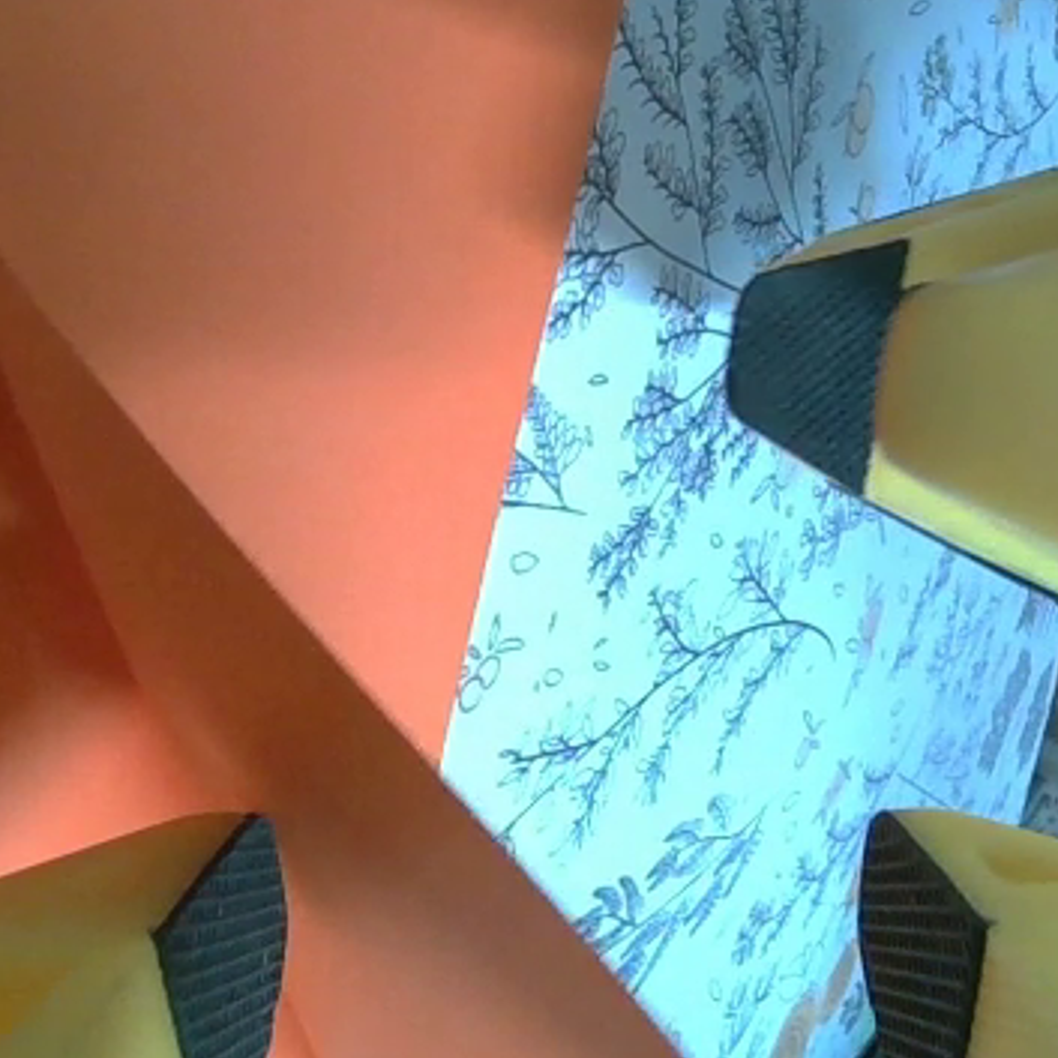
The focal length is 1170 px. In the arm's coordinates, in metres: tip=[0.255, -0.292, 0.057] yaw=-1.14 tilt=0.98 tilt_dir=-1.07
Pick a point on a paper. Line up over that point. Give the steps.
Paper: at (151, 256)
Going straight down, the gripper lands at: (208, 692)
Error right in the image ~ 0.001 m
Error up in the image ~ 0.045 m
Image right, in the arm's axes = (cos(yaw), sin(yaw)) = (cos(-1.14), sin(-1.14)) = (0.418, -0.909)
Image up, in the arm's axes = (-sin(yaw), cos(yaw)) = (0.909, 0.418)
Move = error right * image right + error up * image up = 0.001 * (0.418, -0.909) + 0.045 * (0.909, 0.418) = (0.041, 0.018) m
New position = tip + move = (0.255, -0.292) + (0.041, 0.018) = (0.296, -0.274) m
Distance to move = sqrt(0.041**2 + 0.018**2) = 0.045 m
Lined up to begin with (within 0.02 m)? 0.045 >= 0.02, so no
